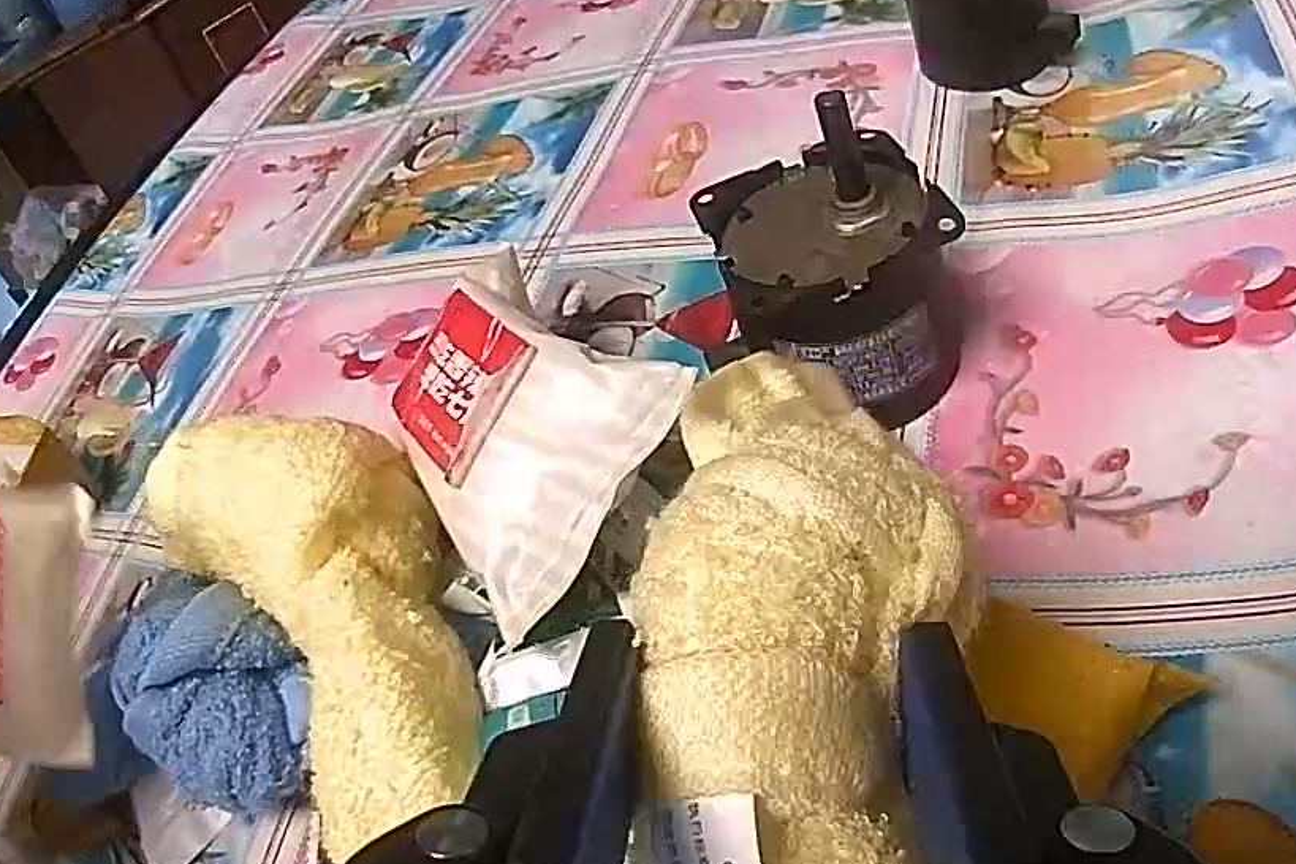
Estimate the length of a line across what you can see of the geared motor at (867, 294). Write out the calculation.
Physical size ≈ 8.4 cm
Opposite edges: (749, 169), (952, 383)
Apparent size = sqrt((952 - 749)^2 + (383 - 169)^2) = 295 px
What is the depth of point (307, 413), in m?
0.351
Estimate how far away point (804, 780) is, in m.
0.103
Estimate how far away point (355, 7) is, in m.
0.666
